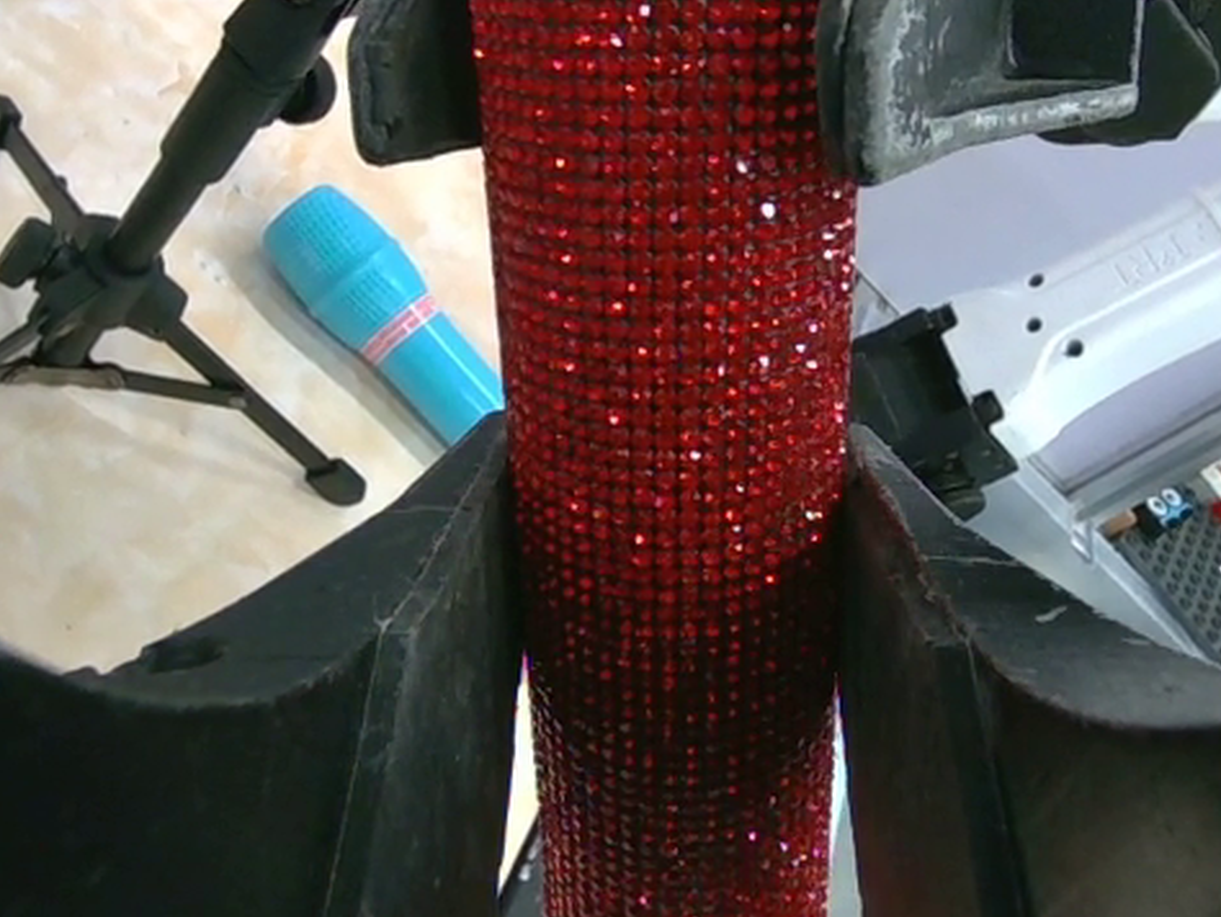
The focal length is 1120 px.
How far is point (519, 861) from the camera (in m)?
0.386
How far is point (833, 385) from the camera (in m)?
0.114
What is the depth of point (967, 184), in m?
0.793
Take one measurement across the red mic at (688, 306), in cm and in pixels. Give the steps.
Real size ≈ 3.4 cm
Opposite edges: (501, 306), (846, 306)
Apparent size = 846 − 501 = 345 px
